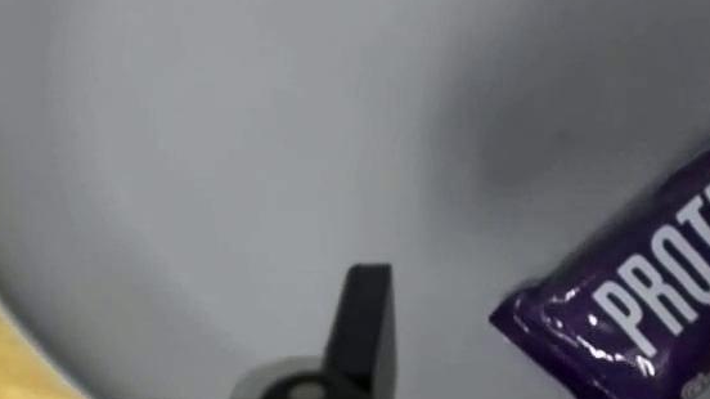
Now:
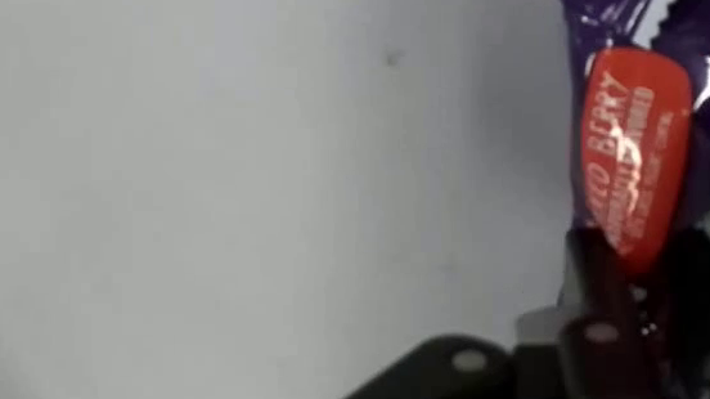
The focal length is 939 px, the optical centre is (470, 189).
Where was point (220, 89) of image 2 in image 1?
out of view
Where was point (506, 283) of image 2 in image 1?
[617, 169]
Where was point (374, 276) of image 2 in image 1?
[484, 138]
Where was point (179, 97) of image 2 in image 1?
out of view
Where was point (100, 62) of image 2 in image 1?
out of view
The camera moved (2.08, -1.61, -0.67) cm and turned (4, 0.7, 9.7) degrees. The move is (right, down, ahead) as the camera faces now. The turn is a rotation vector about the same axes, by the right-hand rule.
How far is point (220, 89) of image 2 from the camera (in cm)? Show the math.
Same point in image 1: out of view, so can't triangulate
Estimated depth ≈ 18.5 cm
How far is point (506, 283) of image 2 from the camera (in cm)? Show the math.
Same point in image 1: (617, 169)
Lens distortion: small
Corrected for the turn = (617, 169) rotated by (-4, -0.7, -9.7) degrees = (605, 211)
Parallax in x = 605 - 506 = 99 px
Pixels from centre = 605 - 470 = 135 px
Depth = (focal length × move right - pixels from centre × move ahead) / parallax = (939 × 2.08 - 135 × (-0.67)) / 99 = (1953.12 - (-90.45)) / 99 = 2043.57 / 99 = 20.6 cm
